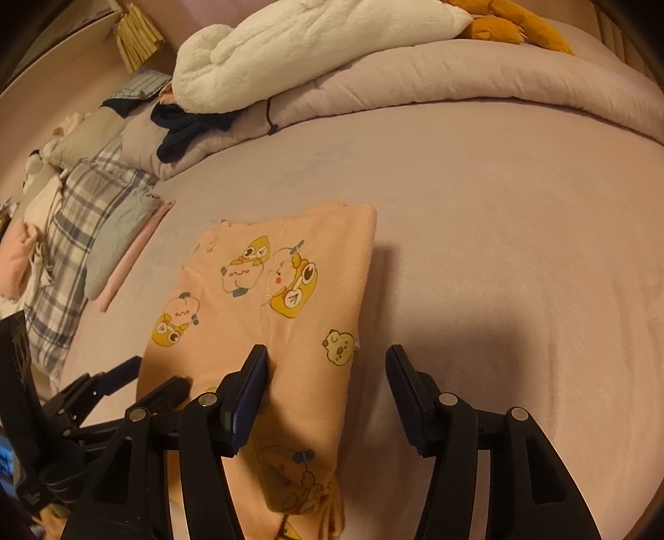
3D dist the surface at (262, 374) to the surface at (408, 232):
132 millimeters.
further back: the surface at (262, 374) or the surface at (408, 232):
The surface at (408, 232).
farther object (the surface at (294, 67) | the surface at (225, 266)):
The surface at (294, 67).
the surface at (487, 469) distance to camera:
80 millimeters.
